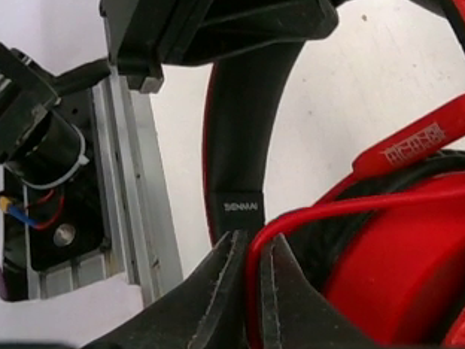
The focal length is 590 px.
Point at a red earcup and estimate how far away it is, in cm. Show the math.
Position in the image: (406, 267)
Edges: (372, 219), (462, 291)
Apparent span = √((462 - 372)² + (291 - 219)²) = 115 px
Physical span ≈ 2.9 cm
Distance = focal length × physical span / apparent span = 590 × 2.9 / 115 = 14.9 cm
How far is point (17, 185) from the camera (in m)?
0.528
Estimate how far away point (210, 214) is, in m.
0.259
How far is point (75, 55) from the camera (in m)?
0.596
